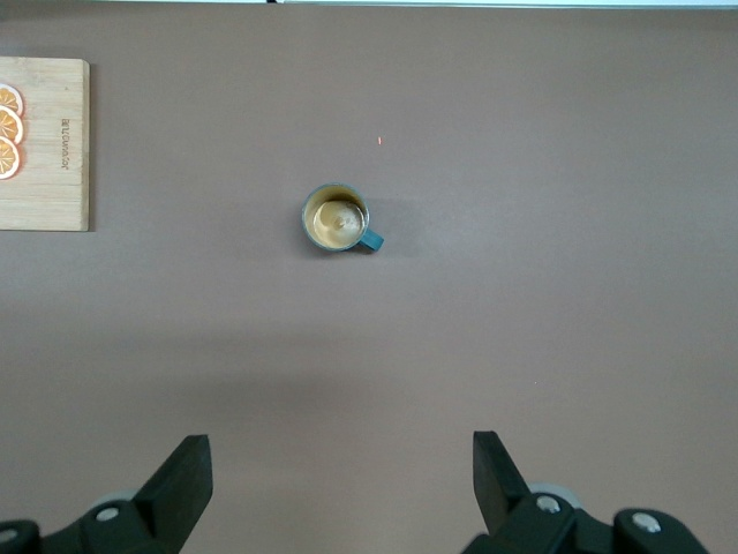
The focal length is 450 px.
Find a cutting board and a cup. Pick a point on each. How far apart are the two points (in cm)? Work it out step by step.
Cutting board: at (44, 196), depth ≈ 62.0 cm
Cup: at (334, 210), depth ≈ 63.6 cm
Difference in the image plane ≈ 40.8 cm
Depth difference = 63.6 - 62.0 = 1.6 cm
Distance = √(difference in the image plane² + depth difference²) = √(40.8² + 1.6²) = 40.8 cm
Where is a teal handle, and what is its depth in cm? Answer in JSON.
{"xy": [373, 241], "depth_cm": 61.6}
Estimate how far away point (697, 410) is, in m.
0.647
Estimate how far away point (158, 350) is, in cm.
64.1
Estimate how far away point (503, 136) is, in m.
0.639
